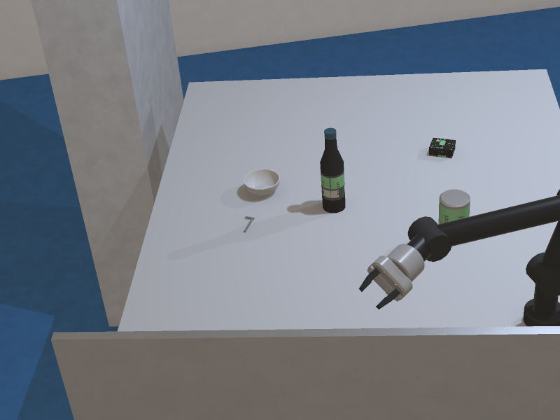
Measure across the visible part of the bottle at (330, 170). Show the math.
Physical size ≈ 5.7 cm
Edge pixels: (321, 171), (343, 170)
Size in the image = √((343 - 321)² + (171 - 170)²) = 22 px
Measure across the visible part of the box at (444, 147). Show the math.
Physical size ≈ 6.9 cm
Edge pixels: (429, 146), (454, 149)
Size in the image = √((454 - 429)² + (149 - 146)²) = 25 px
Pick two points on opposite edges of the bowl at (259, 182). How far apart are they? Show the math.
Physical size ≈ 9.5 cm
Edge pixels: (243, 182), (278, 182)
Size in the image = 278 - 243 = 35 px
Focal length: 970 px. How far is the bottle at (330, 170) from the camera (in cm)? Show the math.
Depth = focal length · physical size / size in the image = 970 · 5.7 / 22 = 251.3 cm
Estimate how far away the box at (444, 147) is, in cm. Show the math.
Depth = focal length · physical size / size in the image = 970 · 6.9 / 25 = 267.7 cm
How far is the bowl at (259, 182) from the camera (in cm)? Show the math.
Depth = focal length · physical size / size in the image = 970 · 9.5 / 35 = 263.3 cm
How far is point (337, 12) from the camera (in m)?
5.316
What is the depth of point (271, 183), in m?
2.649
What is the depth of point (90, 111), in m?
3.041
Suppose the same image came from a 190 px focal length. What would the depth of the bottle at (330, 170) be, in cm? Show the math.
Depth = focal length · physical size / size in the image = 190 · 5.7 / 22 = 49.2 cm
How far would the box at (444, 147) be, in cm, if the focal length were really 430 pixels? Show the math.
Depth = focal length · physical size / size in the image = 430 · 6.9 / 25 = 118.7 cm
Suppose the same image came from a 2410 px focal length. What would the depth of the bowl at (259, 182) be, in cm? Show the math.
Depth = focal length · physical size / size in the image = 2410 · 9.5 / 35 = 654.1 cm
